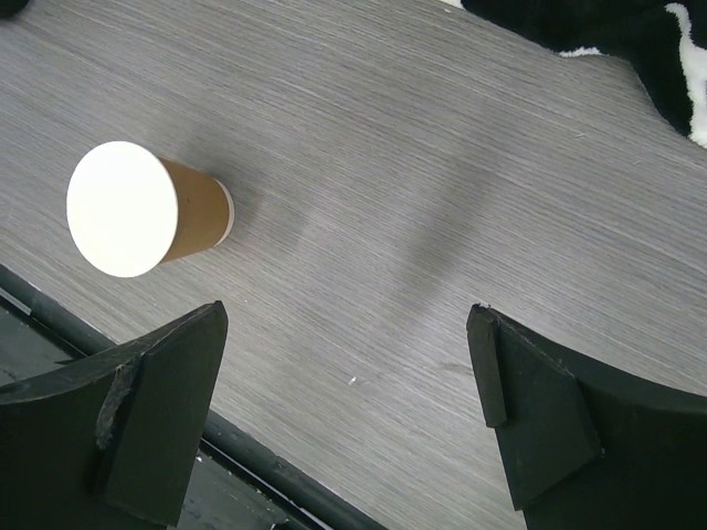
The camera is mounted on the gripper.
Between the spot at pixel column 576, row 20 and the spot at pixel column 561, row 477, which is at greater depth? The spot at pixel column 576, row 20 sits farther back.
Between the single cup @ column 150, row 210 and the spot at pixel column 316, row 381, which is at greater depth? The spot at pixel column 316, row 381 sits farther back.
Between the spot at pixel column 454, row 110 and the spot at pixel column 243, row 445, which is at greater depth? The spot at pixel column 243, row 445 sits farther back.
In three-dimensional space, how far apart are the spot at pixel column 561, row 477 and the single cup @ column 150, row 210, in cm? Roughly 26.5 cm.
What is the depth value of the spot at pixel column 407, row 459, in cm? Close to 33.9 cm.
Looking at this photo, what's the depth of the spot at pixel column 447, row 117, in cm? Approximately 30.6 cm.
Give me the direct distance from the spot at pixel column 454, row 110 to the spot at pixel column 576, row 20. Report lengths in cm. Around 9.0 cm, point to point.
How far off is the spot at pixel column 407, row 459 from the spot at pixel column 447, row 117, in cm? Straight line: 26.1 cm.
